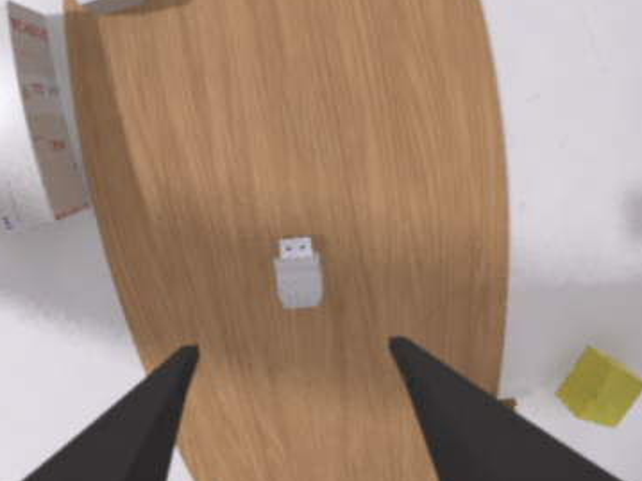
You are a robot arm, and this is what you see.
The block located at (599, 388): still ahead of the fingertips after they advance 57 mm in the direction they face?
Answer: No
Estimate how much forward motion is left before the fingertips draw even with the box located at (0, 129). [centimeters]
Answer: 5.3 cm
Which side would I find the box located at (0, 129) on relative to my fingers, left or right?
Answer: Left
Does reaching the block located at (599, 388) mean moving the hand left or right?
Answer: Right
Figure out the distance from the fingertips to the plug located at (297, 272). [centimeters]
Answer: 7.1 cm
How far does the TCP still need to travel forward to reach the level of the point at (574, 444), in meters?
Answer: 0.074 m
